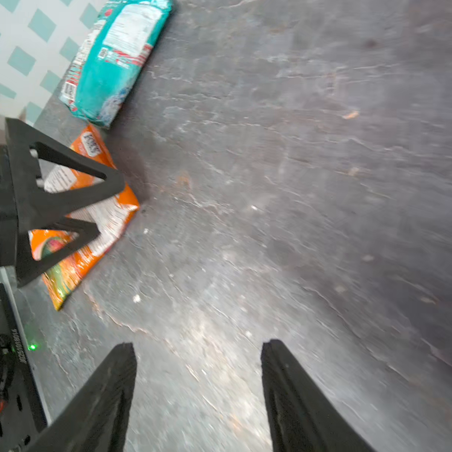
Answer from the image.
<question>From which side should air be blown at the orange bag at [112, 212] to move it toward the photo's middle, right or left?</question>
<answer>Left.</answer>
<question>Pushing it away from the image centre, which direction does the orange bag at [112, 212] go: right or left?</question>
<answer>Left.</answer>
